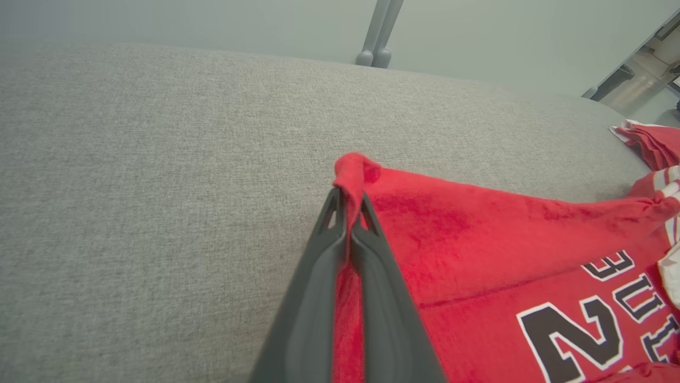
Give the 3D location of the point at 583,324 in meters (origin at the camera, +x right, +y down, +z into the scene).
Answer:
(0.156, 0.085, 0.162)

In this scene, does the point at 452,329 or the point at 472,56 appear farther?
the point at 472,56

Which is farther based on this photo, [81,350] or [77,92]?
[77,92]

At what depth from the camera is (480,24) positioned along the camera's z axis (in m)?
0.610

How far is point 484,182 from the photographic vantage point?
0.694 ft

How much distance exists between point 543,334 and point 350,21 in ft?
1.904

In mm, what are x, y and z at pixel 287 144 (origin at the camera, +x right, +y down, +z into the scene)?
(-38, -34, 183)

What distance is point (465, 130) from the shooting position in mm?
251

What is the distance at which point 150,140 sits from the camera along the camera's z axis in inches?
6.25

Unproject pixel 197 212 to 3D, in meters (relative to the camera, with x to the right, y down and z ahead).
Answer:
(-0.078, 0.011, 0.141)

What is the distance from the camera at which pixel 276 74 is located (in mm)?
233

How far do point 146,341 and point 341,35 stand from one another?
59.2 centimetres

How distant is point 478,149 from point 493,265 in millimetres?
117

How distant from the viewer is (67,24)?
1.280 ft

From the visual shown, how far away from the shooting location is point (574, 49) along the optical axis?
0.744 meters

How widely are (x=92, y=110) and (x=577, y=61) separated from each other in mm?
1172

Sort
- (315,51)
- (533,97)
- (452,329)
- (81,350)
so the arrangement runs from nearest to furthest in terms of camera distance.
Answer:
1. (81,350)
2. (452,329)
3. (533,97)
4. (315,51)

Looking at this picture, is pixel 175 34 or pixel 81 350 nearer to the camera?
pixel 81 350

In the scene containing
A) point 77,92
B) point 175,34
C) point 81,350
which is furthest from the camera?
point 175,34

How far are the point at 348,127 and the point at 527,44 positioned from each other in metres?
0.784

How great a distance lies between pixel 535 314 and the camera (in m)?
0.159

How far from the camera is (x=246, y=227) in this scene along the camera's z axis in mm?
143

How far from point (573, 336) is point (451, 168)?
0.133 meters
